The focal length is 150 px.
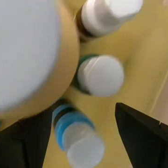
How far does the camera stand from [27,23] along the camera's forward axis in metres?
0.05

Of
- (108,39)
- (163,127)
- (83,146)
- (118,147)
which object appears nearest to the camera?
(163,127)

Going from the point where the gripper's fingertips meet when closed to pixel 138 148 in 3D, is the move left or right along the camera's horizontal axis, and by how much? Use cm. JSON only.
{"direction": "right", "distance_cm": 2.7}

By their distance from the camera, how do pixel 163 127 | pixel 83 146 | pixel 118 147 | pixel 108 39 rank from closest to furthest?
pixel 163 127 < pixel 83 146 < pixel 108 39 < pixel 118 147

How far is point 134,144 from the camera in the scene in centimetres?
8.1

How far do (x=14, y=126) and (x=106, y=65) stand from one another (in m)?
0.06

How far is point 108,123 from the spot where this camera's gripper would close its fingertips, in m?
0.12

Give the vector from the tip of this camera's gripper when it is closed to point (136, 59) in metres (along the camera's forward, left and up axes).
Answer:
(0.112, -0.075, 0.054)

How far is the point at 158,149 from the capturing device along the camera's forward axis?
2.51 inches

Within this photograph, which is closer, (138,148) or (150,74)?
(138,148)

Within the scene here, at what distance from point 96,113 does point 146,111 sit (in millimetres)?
82

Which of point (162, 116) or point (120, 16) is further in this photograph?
point (162, 116)

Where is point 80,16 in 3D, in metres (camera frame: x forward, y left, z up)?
(0.137, 0.004, 0.061)

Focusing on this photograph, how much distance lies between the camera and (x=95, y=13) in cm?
11.1

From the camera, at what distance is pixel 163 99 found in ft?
0.81

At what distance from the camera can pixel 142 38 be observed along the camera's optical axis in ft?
0.72

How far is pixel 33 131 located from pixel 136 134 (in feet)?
0.17

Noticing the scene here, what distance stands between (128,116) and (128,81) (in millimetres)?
143

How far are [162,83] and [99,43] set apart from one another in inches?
4.68

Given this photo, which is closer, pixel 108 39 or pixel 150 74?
pixel 108 39

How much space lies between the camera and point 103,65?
0.10 metres

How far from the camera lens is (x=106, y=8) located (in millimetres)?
98

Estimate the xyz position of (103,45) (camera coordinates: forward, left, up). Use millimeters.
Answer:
(204, -25, 51)

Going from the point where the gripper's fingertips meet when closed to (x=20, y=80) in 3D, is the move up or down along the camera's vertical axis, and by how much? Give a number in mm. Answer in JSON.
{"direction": "up", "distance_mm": 21}

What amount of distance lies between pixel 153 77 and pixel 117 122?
161 mm

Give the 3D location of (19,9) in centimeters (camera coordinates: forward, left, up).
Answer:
(4.6, 2.0, 2.4)

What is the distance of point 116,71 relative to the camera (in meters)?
0.10
